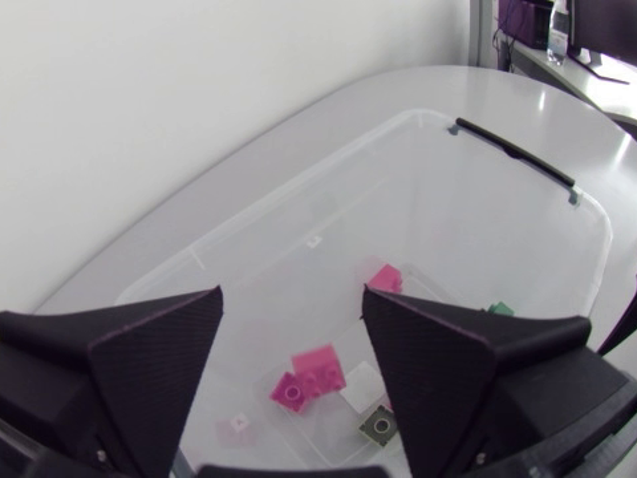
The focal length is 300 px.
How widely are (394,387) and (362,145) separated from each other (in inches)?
7.03

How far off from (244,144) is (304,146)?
130 millimetres

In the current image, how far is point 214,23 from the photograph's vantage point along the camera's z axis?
0.376 metres

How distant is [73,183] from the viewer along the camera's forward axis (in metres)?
0.344

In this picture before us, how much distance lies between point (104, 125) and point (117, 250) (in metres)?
0.206

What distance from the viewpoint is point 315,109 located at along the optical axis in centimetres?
60.0

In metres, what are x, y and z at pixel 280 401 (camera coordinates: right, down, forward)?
(-0.031, 0.148, 0.243)

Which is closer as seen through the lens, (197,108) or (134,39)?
(134,39)

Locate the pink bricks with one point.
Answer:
(307, 379)

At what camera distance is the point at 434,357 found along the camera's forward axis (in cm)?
5.7

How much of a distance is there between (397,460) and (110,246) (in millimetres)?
515

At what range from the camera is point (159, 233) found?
0.430m

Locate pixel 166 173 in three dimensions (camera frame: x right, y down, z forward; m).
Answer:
(-0.263, -0.112, 0.466)

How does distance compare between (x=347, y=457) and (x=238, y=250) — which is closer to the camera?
(x=238, y=250)

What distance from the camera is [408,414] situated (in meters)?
0.065

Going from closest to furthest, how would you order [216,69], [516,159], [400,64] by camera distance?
[516,159], [216,69], [400,64]

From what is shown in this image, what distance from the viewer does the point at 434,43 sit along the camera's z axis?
86.9cm

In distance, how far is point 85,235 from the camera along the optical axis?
1.303 ft
